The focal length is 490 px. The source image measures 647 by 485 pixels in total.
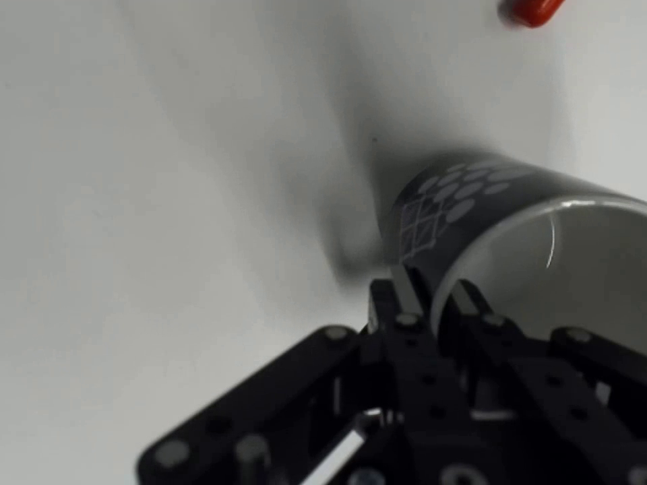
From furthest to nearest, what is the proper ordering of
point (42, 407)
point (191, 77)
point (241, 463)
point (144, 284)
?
1. point (42, 407)
2. point (144, 284)
3. point (191, 77)
4. point (241, 463)

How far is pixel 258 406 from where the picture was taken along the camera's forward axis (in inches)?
3.74

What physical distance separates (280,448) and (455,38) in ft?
0.64

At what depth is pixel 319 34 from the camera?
0.718 ft

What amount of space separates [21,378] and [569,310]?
0.959ft

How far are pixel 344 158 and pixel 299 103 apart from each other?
33mm

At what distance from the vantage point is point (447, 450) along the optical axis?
77 millimetres

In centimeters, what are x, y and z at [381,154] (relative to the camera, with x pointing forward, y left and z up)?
(23.9, -2.8, 4.3)

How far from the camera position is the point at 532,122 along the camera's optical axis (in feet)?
0.78

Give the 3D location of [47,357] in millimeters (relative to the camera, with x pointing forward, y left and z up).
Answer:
(281, 156, -65)

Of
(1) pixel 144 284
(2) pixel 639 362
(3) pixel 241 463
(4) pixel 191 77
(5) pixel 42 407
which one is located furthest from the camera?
(5) pixel 42 407

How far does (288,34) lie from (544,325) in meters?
0.17

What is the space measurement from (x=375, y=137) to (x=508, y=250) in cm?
8.3

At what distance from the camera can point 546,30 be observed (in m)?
0.22

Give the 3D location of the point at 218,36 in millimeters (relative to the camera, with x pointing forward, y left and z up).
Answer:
(218, 46, 91)

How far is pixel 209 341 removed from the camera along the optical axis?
0.28 m

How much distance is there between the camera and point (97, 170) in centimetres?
24.1

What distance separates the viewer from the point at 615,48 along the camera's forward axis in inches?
8.85

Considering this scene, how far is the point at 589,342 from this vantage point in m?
0.12

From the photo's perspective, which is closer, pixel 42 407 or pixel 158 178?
pixel 158 178

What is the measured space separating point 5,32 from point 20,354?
0.17 m

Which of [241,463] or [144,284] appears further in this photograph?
[144,284]

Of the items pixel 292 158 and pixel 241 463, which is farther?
pixel 292 158
